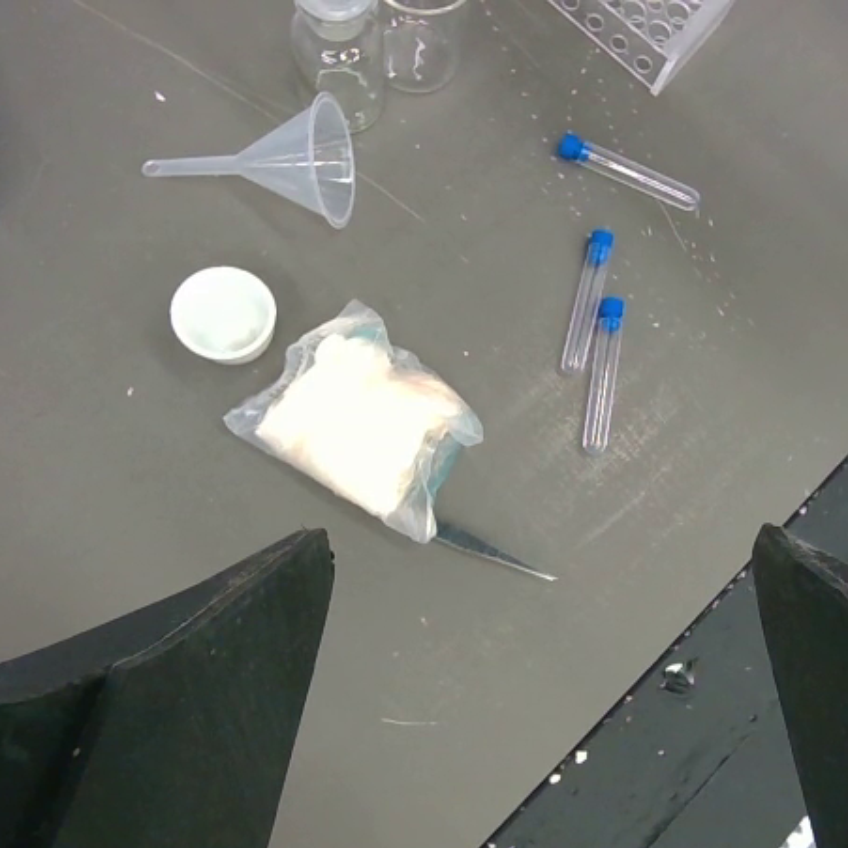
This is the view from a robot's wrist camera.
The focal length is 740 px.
Suppose the fingers open to 0.02 metres. Is the small white round dish at <220, 311> narrow enough to slip between them? (Y/N)
Answer: N.
Toward the funnel at <301, 160>, does the small white round dish at <220, 311> need to move up or down in the image?
Answer: up
